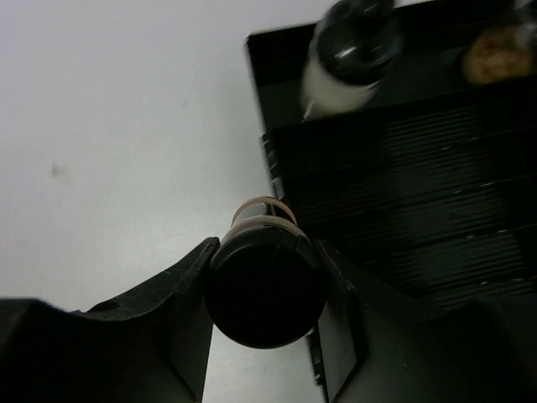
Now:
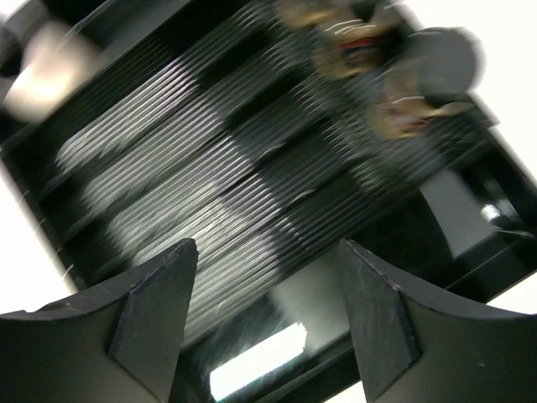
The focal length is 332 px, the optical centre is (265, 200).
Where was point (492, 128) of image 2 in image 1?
out of view
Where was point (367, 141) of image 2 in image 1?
out of view
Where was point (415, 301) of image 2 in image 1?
on the gripper
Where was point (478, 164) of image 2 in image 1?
out of view
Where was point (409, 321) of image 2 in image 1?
on the gripper
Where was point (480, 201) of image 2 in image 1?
out of view
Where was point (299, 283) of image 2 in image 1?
hidden
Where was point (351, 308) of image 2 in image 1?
on the gripper
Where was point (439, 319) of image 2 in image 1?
on the gripper
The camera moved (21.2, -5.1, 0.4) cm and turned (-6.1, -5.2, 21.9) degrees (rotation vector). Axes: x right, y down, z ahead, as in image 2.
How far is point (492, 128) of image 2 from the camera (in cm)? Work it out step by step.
Match in image 1: out of view, so can't triangulate
Depth ≈ 24.0 cm
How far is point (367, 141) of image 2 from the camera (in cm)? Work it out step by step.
Match in image 1: out of view, so can't triangulate
Depth ≈ 27.1 cm
